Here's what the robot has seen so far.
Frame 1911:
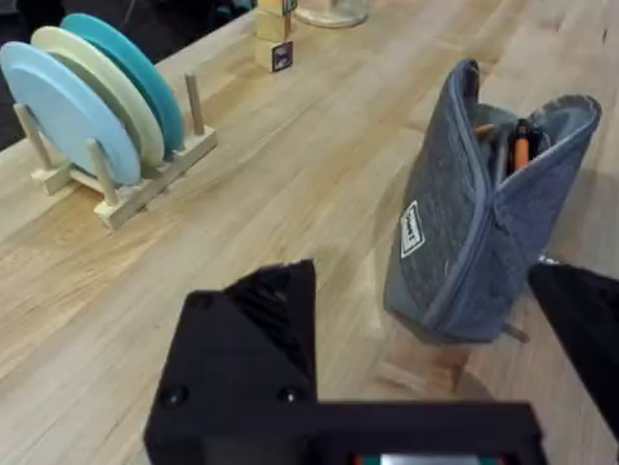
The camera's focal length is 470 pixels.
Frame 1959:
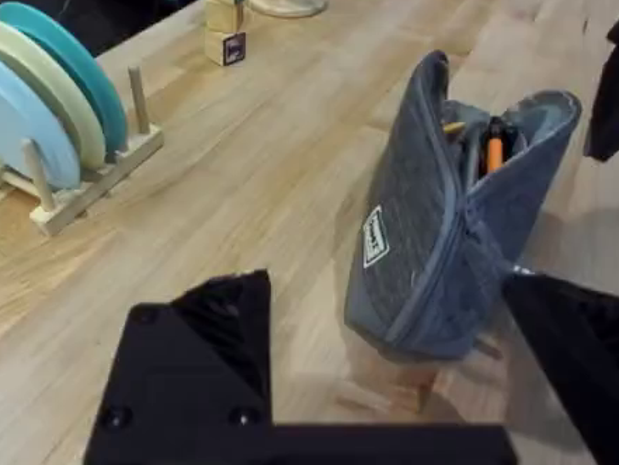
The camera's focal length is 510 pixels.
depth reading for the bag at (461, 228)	10.5 inches
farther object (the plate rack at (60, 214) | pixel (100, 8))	pixel (100, 8)
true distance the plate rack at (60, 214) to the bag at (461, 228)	10.1 inches
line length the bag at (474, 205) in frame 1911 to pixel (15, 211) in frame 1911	13.0 inches
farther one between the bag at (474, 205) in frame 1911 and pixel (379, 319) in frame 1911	pixel (379, 319) in frame 1911
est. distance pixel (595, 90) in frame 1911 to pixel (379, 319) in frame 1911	16.4 inches
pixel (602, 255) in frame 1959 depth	15.2 inches
